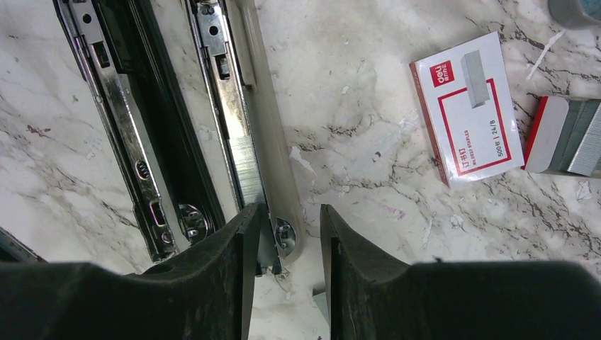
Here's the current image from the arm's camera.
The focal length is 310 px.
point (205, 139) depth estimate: 17.6 cm.
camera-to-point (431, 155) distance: 16.9 cm.
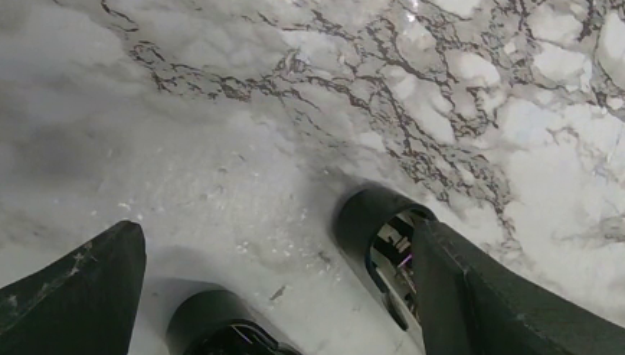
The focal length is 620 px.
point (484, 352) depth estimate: 9.3 cm.
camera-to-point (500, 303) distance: 9.3 cm.
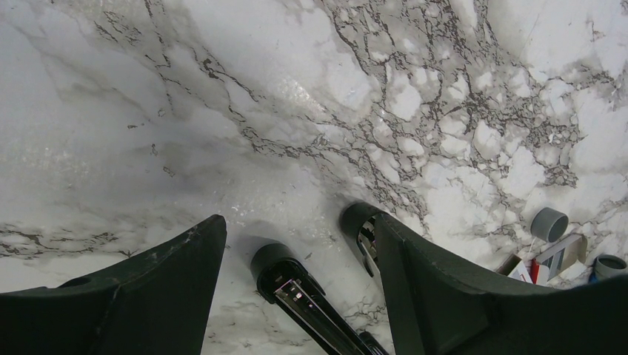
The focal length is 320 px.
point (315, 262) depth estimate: 21.6 cm.
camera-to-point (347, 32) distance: 17.0 cm.
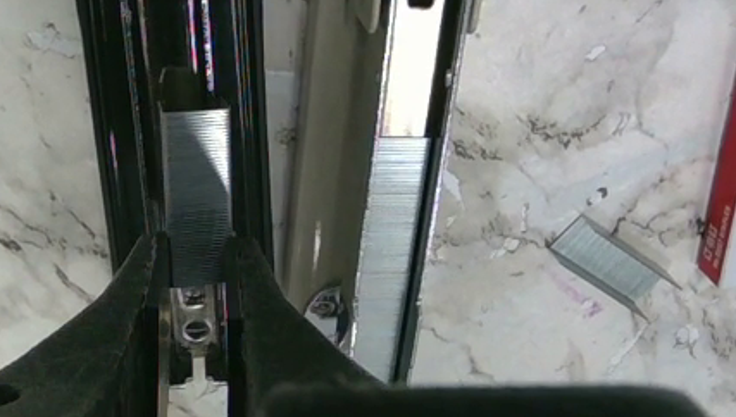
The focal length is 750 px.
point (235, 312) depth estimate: 10.6 cm.
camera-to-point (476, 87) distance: 18.4 cm.
